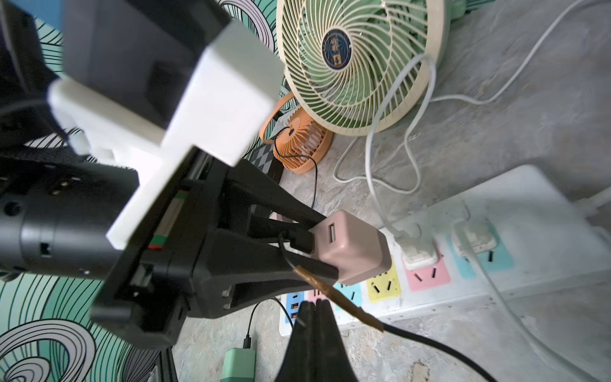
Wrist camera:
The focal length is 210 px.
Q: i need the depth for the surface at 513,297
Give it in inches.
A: About 6.3 in.
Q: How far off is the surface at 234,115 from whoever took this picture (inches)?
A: About 2.5 in.
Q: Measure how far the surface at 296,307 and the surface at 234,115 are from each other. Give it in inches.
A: About 10.8 in.
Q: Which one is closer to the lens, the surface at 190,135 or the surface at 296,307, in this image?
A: The surface at 190,135.
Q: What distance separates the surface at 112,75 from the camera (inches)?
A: About 2.2 in.
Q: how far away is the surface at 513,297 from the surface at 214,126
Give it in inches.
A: About 8.8 in.
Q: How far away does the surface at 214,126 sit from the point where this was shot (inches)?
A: About 2.6 in.
